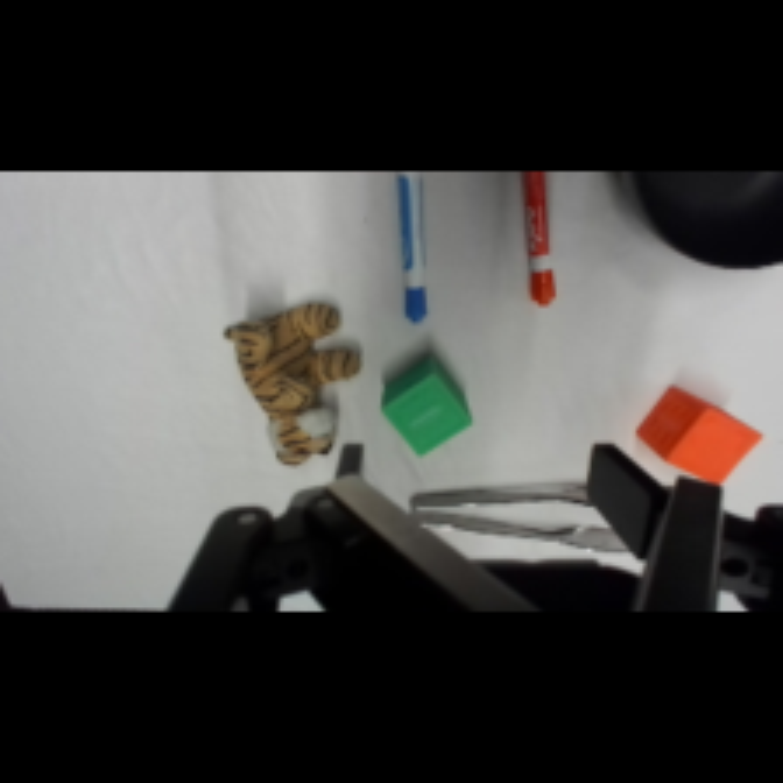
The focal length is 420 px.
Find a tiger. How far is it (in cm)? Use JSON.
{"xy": [291, 372], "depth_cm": 34.5}
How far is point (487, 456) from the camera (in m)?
0.41
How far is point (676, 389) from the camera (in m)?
0.38
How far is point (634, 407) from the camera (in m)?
0.39
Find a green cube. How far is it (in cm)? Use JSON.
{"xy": [424, 403], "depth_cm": 33.9}
